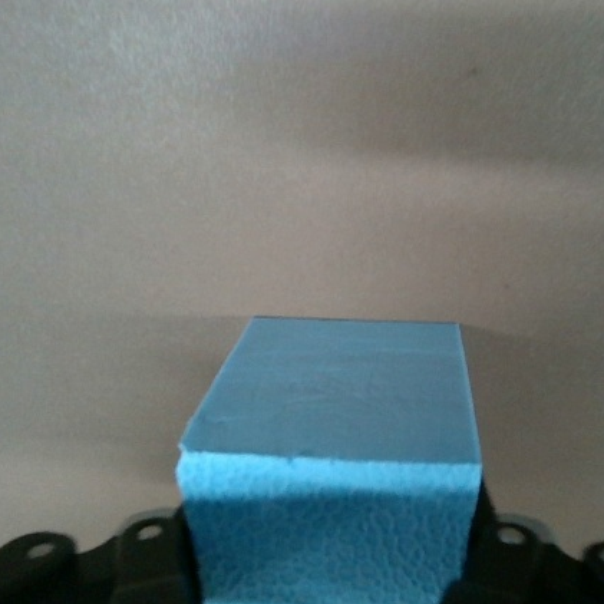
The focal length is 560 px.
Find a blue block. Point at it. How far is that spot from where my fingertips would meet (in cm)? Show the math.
Where the fingertips would meet: at (345, 503), depth: about 16.4 cm
Blue block: at (329, 466), depth: about 11.3 cm
Ahead = object depth - fingertip depth = 11.3 - 16.4 = -5.1 cm
Right of the fingertips: about 0.0 cm
Down from the fingertips: about -2.7 cm
Straight-line distance = sqrt(ahead^2 + right^2 + down^2) = sqrt((-5.1)^2 + 0.0^2 + (-2.7)^2) = 5.8 cm
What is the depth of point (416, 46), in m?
0.13
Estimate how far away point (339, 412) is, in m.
0.13
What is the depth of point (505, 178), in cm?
14.1
